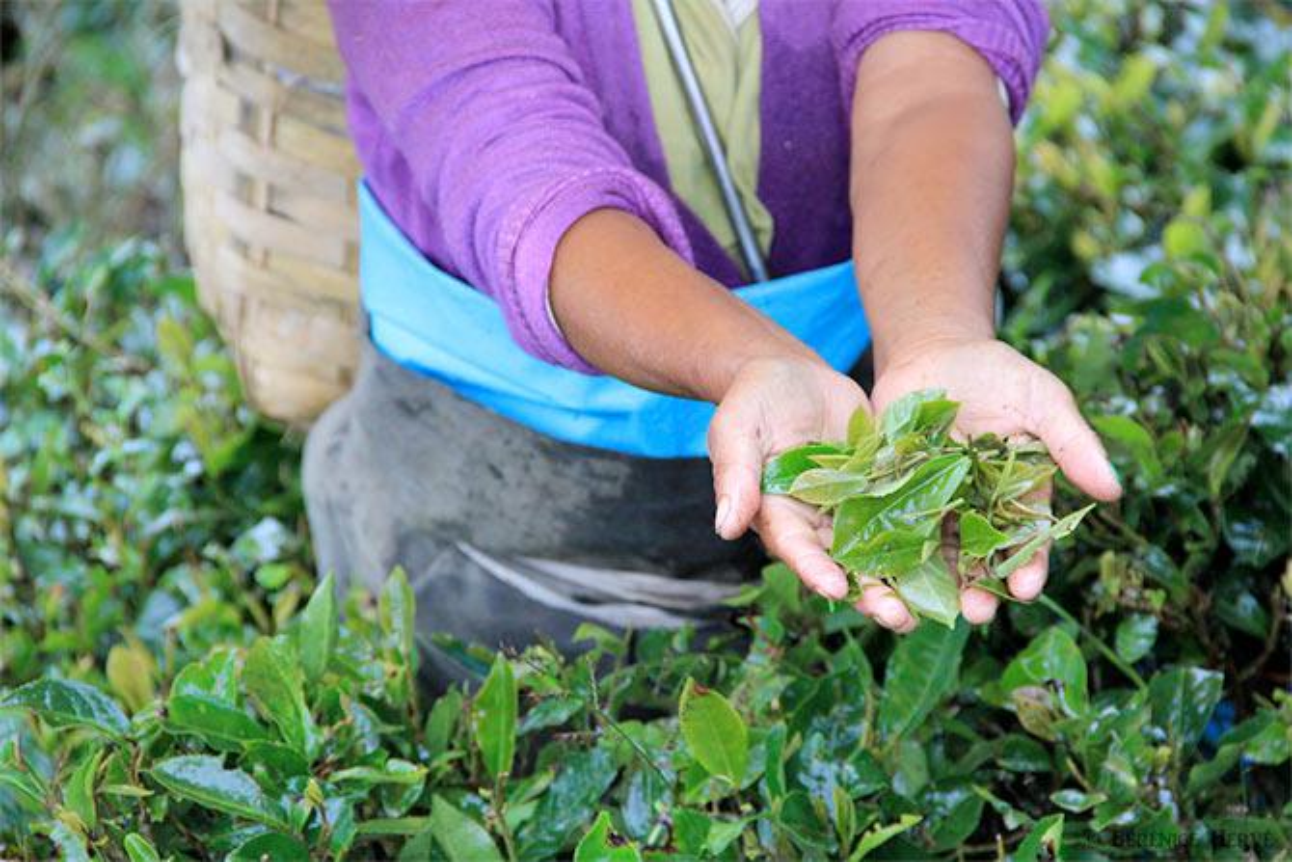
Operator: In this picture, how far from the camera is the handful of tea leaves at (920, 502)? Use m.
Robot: I'd say 1.514 m.
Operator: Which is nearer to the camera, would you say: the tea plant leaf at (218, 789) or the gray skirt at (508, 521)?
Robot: Going with the tea plant leaf.
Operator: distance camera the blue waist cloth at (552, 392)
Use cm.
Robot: Close to 185.7 cm.
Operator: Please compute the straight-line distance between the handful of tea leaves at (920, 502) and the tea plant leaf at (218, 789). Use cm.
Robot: Best guess: 45.3 cm.
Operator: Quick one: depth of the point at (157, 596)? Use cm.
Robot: Roughly 224.4 cm.
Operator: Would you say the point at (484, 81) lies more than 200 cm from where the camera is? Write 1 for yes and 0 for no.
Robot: 0
